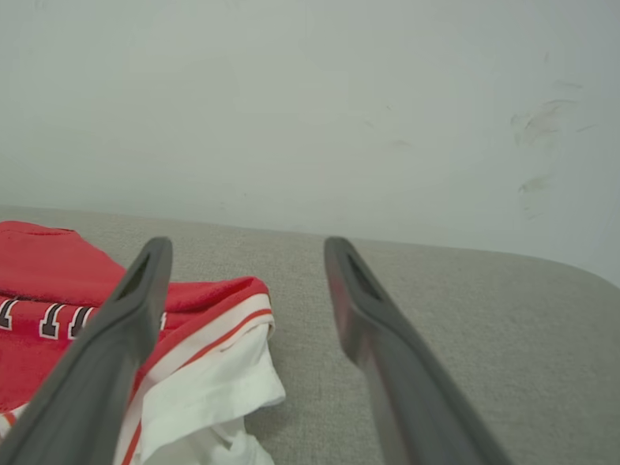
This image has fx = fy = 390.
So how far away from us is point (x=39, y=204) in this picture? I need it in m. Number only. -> 0.64
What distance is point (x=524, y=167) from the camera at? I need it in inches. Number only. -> 24
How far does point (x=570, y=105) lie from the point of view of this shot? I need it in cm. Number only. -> 58
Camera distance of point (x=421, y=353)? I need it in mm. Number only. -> 75
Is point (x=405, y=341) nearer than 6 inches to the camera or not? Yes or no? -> yes
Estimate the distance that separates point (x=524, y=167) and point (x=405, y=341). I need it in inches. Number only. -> 25
